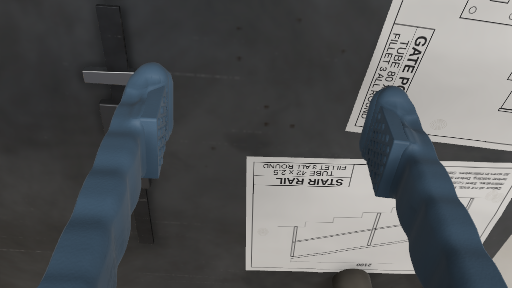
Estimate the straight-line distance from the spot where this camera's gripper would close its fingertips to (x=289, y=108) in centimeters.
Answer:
21.3

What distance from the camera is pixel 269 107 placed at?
386mm

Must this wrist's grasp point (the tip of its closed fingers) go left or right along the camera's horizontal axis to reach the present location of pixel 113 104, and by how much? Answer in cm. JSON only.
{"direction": "left", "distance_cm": 13.5}

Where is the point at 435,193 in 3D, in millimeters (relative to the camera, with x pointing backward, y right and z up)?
(-121, 53, -15)

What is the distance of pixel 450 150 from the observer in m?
0.418

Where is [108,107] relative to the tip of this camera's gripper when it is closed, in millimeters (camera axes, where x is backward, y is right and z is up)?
(-200, -140, 19)

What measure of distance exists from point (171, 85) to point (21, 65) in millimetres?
263

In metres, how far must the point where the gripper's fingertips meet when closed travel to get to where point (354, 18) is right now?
0.189

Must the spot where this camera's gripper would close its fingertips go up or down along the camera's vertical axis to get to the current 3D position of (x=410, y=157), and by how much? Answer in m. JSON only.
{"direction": "down", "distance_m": 0.018}

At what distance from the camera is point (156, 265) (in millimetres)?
559

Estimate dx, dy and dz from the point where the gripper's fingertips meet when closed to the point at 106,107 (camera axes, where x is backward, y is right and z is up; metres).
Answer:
(-0.200, -0.142, 0.019)

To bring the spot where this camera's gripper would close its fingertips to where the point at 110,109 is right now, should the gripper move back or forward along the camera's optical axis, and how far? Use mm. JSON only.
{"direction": "forward", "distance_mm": 201}

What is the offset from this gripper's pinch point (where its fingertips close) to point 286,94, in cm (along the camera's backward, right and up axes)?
(-20.0, 2.2, 3.1)

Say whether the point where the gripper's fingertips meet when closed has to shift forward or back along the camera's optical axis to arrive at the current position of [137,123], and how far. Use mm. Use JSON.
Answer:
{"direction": "back", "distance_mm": 40}

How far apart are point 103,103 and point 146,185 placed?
0.353ft

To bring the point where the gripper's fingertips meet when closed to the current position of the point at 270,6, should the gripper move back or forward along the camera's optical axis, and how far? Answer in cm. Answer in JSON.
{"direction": "forward", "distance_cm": 14.7}

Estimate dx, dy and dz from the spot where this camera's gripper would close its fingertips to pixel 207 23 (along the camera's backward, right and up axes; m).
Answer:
(-0.156, -0.045, 0.083)

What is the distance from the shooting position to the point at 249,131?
405 millimetres

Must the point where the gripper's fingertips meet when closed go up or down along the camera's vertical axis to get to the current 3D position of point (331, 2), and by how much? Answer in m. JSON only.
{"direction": "up", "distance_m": 0.096}
